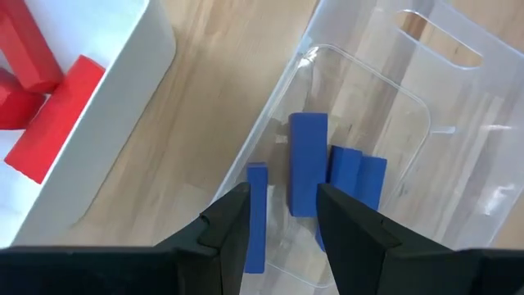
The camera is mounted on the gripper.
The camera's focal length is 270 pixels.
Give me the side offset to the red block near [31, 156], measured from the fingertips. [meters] left: 0.170 m
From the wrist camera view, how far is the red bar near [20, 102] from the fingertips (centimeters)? 19.2 cm
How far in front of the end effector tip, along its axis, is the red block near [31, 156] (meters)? 0.070 m
